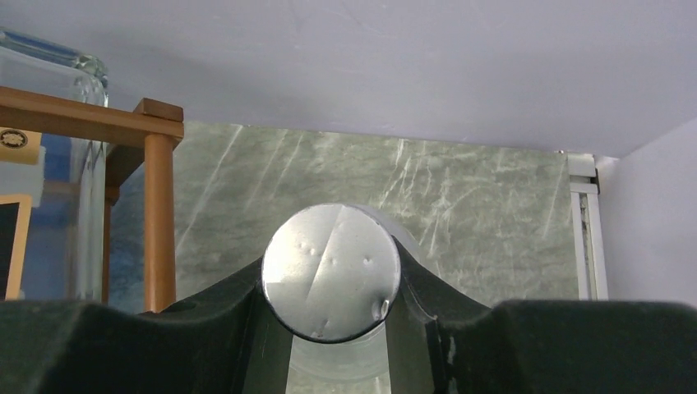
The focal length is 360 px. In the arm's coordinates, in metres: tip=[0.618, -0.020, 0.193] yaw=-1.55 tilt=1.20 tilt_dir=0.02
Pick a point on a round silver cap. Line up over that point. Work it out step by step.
Round silver cap: pixel (331, 266)
Going straight down, the gripper lands at: (351, 281)
Offset right in the image ≈ 0.001 m
Offset up in the image ≈ -0.019 m (measured in the arm's xy plane; from this camera angle, the point appears above the landing spot)
Image right, in the arm's axes = (cos(yaw), sin(yaw)) = (cos(-1.55), sin(-1.55)) = (0.021, -1.000)
Image up, in the arm's axes = (-sin(yaw), cos(yaw)) = (1.000, 0.021)
Move = offset right · image right + offset up · image up = 0.001 · (0.021, -1.000) + (-0.019) · (1.000, 0.021) = (-0.019, -0.001) m
Goal = tip + move = (0.618, -0.020) + (-0.019, -0.001) = (0.599, -0.021) m
Length of the move = √((-0.019)² + (-0.001)²) = 0.019 m
Lined up before moving (within 0.02 m)? 0.019 < 0.02, so yes
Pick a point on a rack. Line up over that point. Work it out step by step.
Rack: pixel (159, 213)
Going straight down, the gripper lands at: (351, 281)
Offset right in the image ≈ -0.088 m
Offset up in the image ≈ 0.016 m
Image right, in the arm's axes = (cos(yaw), sin(yaw)) = (cos(-1.55), sin(-1.55)) = (0.021, -1.000)
Image up, in the arm's axes = (-sin(yaw), cos(yaw)) = (1.000, 0.021)
Move = offset right · image right + offset up · image up = -0.088 · (0.021, -1.000) + 0.016 · (1.000, 0.021) = (0.014, 0.088) m
Goal = tip + move = (0.618, -0.020) + (0.014, 0.088) = (0.632, 0.068) m
Length of the move = √(0.014² + 0.088²) = 0.089 m
Lined up before moving (within 0.02 m)? 0.089 ≥ 0.02, so no
